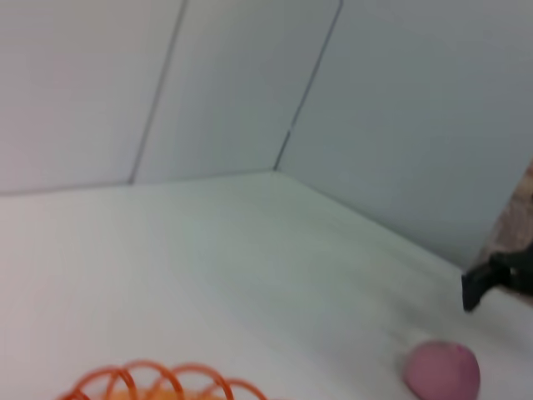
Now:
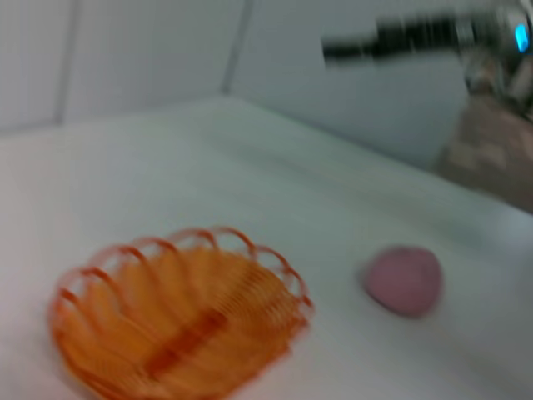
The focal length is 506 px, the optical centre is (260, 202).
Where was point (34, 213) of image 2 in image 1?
[105, 264]
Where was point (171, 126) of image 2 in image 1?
[227, 196]
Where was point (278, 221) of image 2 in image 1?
[321, 300]
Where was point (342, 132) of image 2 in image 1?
[386, 220]
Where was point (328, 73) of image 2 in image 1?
[378, 164]
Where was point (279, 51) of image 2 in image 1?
[333, 138]
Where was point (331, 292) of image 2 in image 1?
[369, 377]
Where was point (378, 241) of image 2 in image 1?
[417, 333]
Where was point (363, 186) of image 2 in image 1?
[404, 276]
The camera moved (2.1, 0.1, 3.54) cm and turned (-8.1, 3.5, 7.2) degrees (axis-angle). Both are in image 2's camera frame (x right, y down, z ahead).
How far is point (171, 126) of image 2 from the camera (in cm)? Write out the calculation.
Same point in image 1: (227, 196)
Lens distortion: small
Without the rotation = (227, 196) rotated by (8.1, -3.5, -7.2) degrees = (190, 130)
Parallax in x = 190 - 171 = 19 px
Pixels from centre = 190 - 260 = -70 px
Depth = (focal length × move right - pixels from centre × move ahead) / parallax = (506 × 2.1 - (-70) × 3.54) / 19 = (1062.6 - (-247.8)) / 19 = 1310.4 / 19 = 69.0 cm
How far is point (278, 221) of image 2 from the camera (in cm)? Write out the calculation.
Same point in image 1: (321, 300)
Lens distortion: small
Without the rotation = (321, 300) rotated by (8.1, -3.5, -7.2) degrees = (296, 221)
Parallax in x = 296 - 278 = 18 px
Pixels from centre = 296 - 260 = 36 px
Depth = (focal length × move right - pixels from centre × move ahead) / parallax = (506 × 2.1 - 36 × 3.54) / 18 = (1062.6 - 127.44) / 18 = 935.16 / 18 = 52.0 cm
